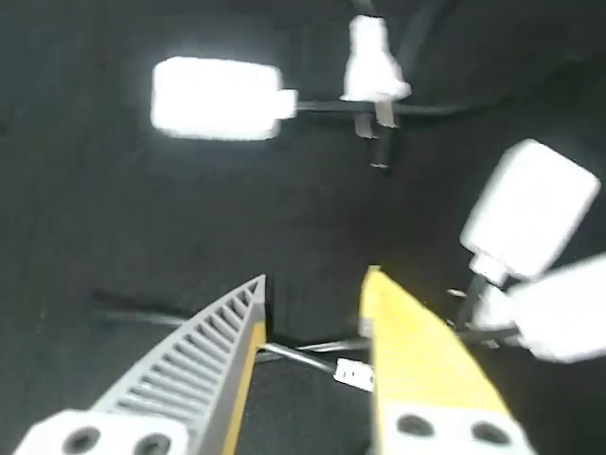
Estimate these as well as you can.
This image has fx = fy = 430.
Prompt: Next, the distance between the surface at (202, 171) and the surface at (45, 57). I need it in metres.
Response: 0.094 meters

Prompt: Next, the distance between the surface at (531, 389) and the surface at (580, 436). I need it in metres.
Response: 0.029 meters

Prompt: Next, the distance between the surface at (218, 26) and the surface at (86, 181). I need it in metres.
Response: 0.095 meters

